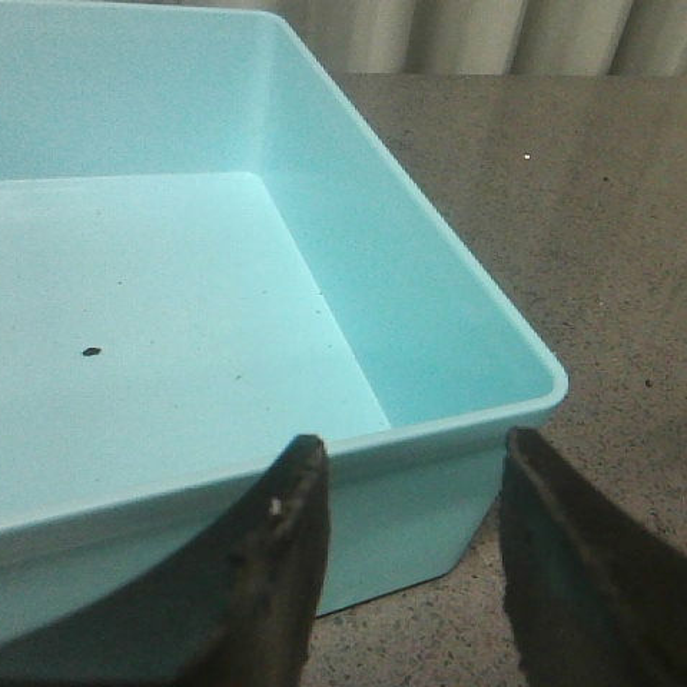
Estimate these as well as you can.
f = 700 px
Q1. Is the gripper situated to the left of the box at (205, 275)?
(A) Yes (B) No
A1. (B)

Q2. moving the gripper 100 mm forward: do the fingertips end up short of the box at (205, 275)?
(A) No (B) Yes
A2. (B)

